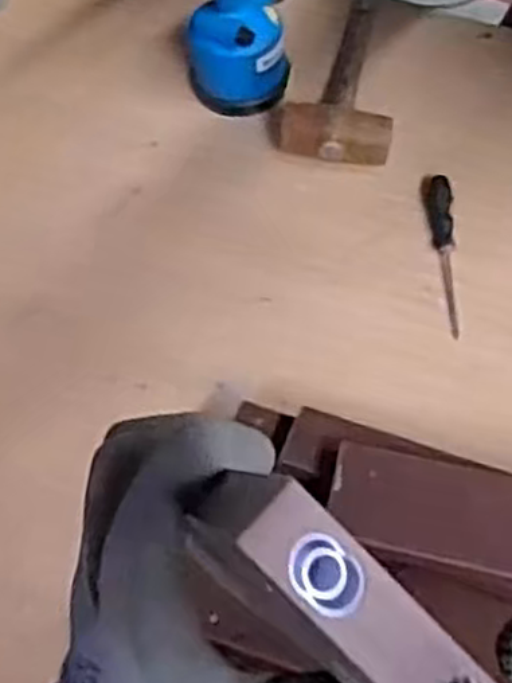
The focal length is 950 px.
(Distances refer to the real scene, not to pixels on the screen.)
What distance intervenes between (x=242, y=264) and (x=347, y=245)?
0.377 ft

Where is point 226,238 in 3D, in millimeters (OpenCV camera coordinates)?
(-32, -111, 1016)

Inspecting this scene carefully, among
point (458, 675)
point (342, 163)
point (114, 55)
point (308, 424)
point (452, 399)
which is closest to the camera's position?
point (458, 675)

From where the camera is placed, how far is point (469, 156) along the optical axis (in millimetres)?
1064

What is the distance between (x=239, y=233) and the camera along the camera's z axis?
1.02 meters

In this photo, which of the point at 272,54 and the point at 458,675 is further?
the point at 272,54

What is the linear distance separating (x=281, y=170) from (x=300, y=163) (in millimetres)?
23

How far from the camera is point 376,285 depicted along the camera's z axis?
99.1 centimetres

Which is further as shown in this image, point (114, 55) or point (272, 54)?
point (114, 55)

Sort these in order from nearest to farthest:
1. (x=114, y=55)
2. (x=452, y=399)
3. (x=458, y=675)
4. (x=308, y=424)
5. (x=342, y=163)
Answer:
(x=458, y=675) < (x=308, y=424) < (x=452, y=399) < (x=342, y=163) < (x=114, y=55)

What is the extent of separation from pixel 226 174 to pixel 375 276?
20.8 cm

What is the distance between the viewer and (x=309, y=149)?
40.93 inches

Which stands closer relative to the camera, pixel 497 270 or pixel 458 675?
pixel 458 675

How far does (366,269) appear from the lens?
1000mm

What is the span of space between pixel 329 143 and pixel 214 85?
157mm

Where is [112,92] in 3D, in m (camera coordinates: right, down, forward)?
(-0.176, -0.305, 1.132)

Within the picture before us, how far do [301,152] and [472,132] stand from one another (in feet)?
0.69

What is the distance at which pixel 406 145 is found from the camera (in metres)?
1.07

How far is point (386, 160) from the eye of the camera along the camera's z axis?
3.473ft

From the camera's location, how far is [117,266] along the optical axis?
100.0 cm

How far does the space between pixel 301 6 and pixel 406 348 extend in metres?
0.48

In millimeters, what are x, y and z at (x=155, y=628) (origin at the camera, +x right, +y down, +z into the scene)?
(-30, 85, 300)

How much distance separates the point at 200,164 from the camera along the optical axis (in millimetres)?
1067
